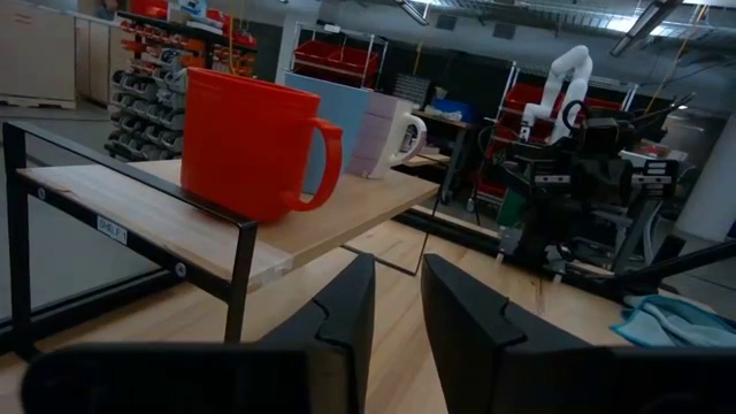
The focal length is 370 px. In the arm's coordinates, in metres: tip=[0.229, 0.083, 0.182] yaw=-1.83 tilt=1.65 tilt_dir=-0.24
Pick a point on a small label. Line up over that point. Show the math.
Small label: at (112, 225)
Where the gripper would land: below the image
Offset right in the image ≈ -0.150 m
Offset up in the image ≈ 0.101 m
Image right, in the arm's axes = (cos(yaw), sin(yaw)) = (cos(-1.83), sin(-1.83)) = (-0.256, -0.967)
Image up, in the arm's axes = (-sin(yaw), cos(yaw)) = (0.967, -0.256)
Move = offset right · image right + offset up · image up = -0.150 · (-0.256, -0.967) + 0.101 · (0.967, -0.256) = (0.136, 0.119) m
Goal = tip + move = (0.229, 0.083) + (0.136, 0.119) = (0.365, 0.202) m
Length of the move = √(0.136² + 0.119²) = 0.181 m
Already lined up (within 0.02 m)? 0.181 ≥ 0.02, so no
